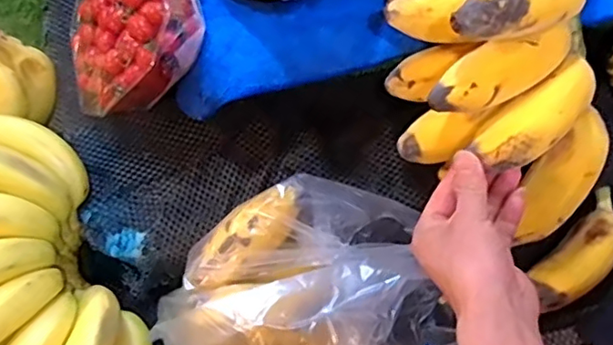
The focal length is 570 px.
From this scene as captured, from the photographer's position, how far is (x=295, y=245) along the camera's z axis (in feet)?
1.527

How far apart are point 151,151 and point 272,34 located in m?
0.158

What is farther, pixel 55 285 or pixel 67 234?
pixel 67 234

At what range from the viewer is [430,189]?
0.520 m

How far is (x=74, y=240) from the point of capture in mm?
506

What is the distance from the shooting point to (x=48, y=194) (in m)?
0.464

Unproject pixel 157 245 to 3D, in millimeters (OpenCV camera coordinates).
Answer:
(-132, 65, 497)

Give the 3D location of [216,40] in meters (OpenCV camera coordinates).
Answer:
(-0.076, -0.111, 0.481)

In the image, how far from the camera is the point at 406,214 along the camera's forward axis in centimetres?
50.7

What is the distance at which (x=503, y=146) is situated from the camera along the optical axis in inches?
16.81

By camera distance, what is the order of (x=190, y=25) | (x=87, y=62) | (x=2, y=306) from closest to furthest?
(x=2, y=306) → (x=190, y=25) → (x=87, y=62)

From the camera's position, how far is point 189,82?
48.5 centimetres

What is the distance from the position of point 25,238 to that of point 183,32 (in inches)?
8.14

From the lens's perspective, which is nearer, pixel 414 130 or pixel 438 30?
pixel 438 30

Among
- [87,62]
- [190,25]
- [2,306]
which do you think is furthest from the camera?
[87,62]

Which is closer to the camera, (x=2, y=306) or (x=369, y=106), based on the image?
(x=2, y=306)

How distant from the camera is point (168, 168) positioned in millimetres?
523

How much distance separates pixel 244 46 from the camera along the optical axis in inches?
18.84

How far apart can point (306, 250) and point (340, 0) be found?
0.215 meters

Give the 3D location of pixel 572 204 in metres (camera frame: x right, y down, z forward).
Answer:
(0.221, 0.027, 0.489)

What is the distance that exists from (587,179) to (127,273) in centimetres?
40.6

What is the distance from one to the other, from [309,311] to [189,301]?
9.9 centimetres

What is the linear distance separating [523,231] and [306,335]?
0.222 m
